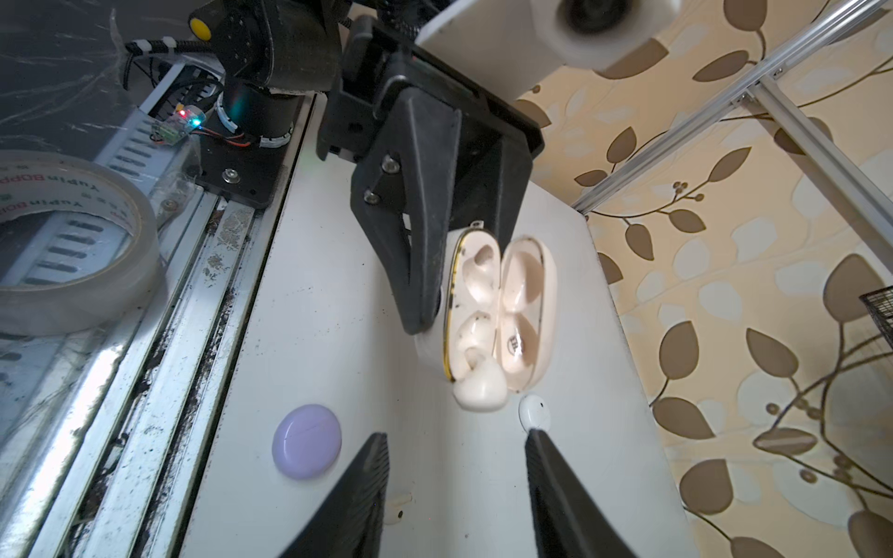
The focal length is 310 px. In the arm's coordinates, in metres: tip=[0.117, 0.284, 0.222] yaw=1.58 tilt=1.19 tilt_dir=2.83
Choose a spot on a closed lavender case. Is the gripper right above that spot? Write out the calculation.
Closed lavender case: pixel (307, 442)
Spot straight below the gripper: (276, 485)
Offset right in the image ≈ 0.009 m
Offset up in the image ≈ 0.026 m
Image right, in the arm's axes = (cos(yaw), sin(yaw)) = (cos(1.58), sin(1.58)) = (-0.009, 1.000)
Image up, in the arm's axes = (-sin(yaw), cos(yaw)) = (-1.000, -0.009)
Move = offset right * image right + offset up * image up = 0.009 * (-0.009, 1.000) + 0.026 * (-1.000, -0.009) = (-0.026, 0.009) m
New position = tip + move = (0.117, 0.284) + (-0.026, 0.009) = (0.091, 0.293) m
Distance to move = sqrt((-0.026)^2 + 0.009^2) = 0.028 m
Lined up (within 0.02 m)? 0.028 >= 0.02, so no
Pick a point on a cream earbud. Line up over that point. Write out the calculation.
Cream earbud: pixel (480, 386)
Spot straight below the gripper: (276, 485)
Offset right in the image ≈ 0.004 m
Offset up in the image ≈ 0.017 m
Image right, in the arm's axes = (cos(yaw), sin(yaw)) = (cos(1.58), sin(1.58)) = (-0.009, 1.000)
Image up, in the arm's axes = (-sin(yaw), cos(yaw)) = (-1.000, -0.009)
Move = offset right * image right + offset up * image up = 0.004 * (-0.009, 1.000) + 0.017 * (-1.000, -0.009) = (-0.017, 0.004) m
New position = tip + move = (0.117, 0.284) + (-0.017, 0.004) = (0.100, 0.288) m
Distance to move = sqrt((-0.017)^2 + 0.004^2) = 0.017 m
Lined up before moving (within 0.02 m)? 0.017 < 0.02, so yes
